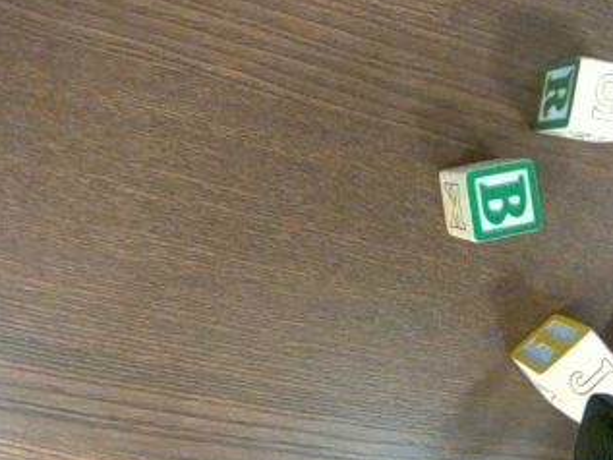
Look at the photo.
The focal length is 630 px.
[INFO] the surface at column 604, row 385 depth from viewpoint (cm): 27.5
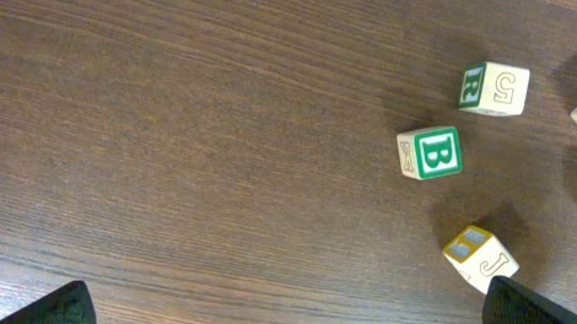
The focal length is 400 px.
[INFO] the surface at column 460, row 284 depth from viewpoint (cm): 29.5
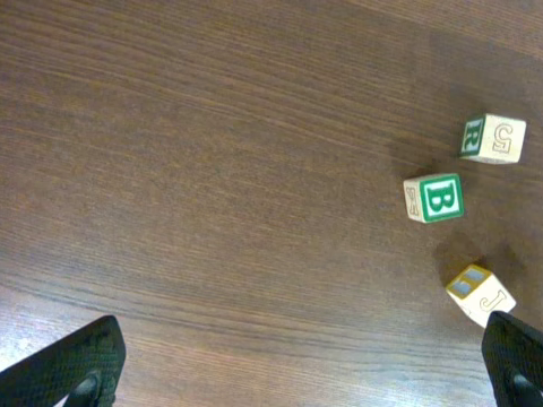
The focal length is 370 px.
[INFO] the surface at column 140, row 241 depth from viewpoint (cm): 28.2
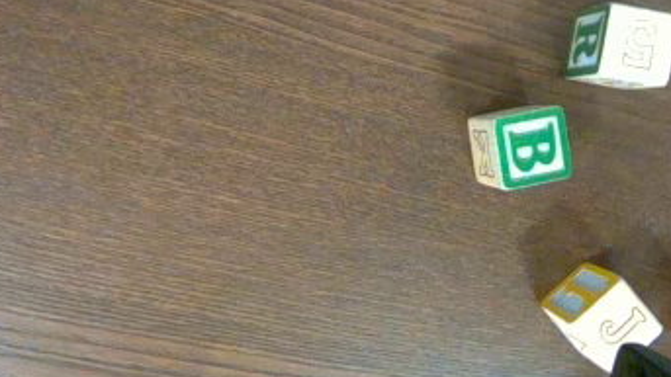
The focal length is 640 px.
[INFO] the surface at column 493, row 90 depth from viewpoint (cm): 28.7
